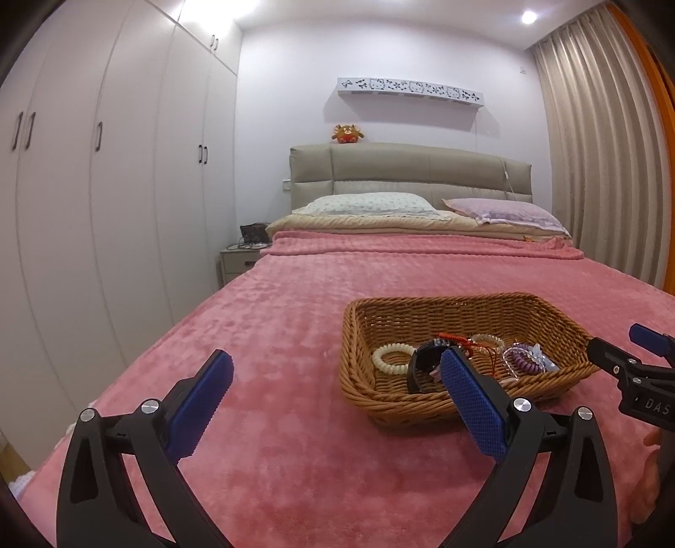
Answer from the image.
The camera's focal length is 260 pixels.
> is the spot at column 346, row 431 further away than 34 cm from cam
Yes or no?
No.
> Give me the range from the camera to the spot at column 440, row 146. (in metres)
1.704 m.
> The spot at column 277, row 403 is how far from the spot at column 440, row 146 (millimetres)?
2054 mm.
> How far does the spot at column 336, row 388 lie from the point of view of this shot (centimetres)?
25.4 cm.
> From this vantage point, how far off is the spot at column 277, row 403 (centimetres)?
23.0 cm.
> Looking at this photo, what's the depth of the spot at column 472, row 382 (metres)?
0.082 m.
